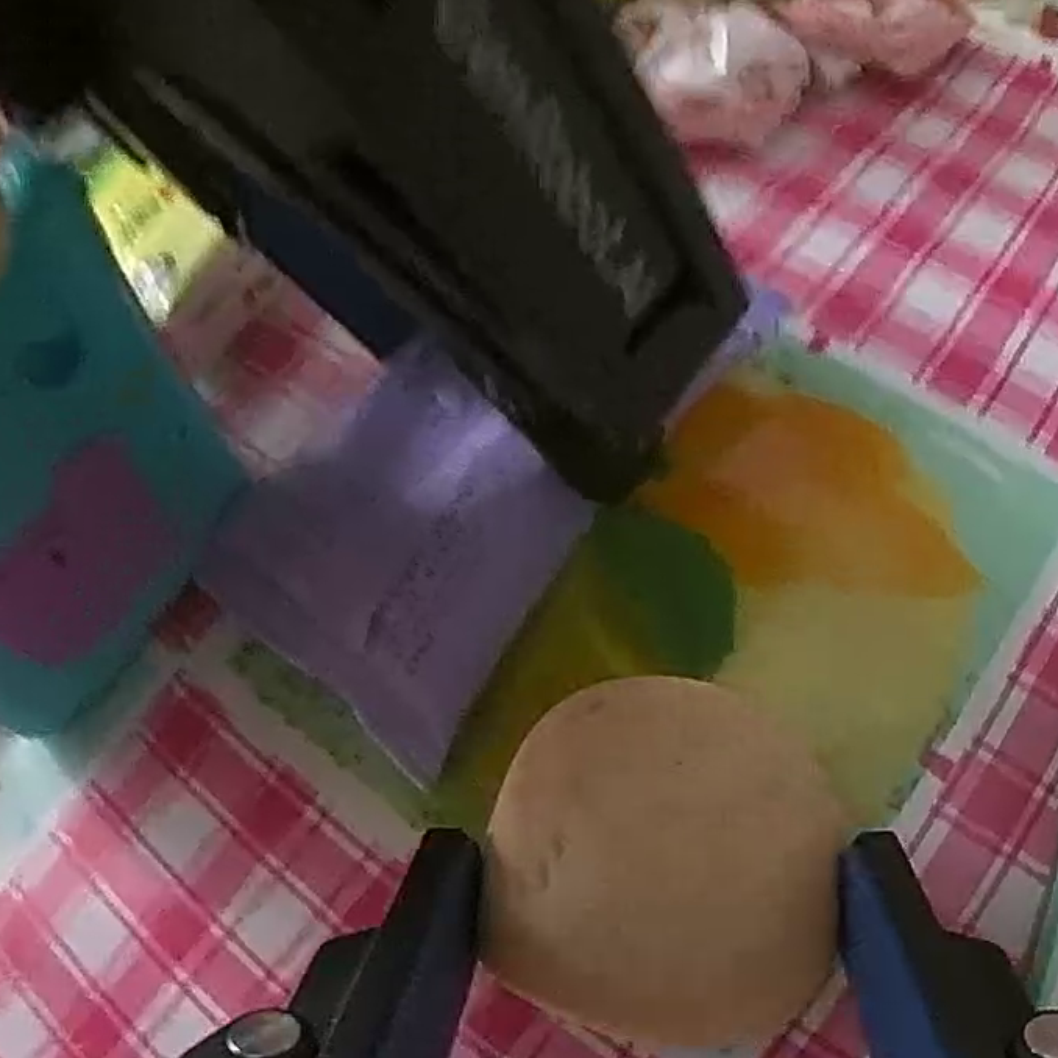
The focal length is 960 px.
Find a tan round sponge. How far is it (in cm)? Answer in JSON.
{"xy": [662, 863], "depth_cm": 11.4}
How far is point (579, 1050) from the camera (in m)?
0.134
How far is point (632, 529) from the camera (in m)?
0.167
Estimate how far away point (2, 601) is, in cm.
12.6
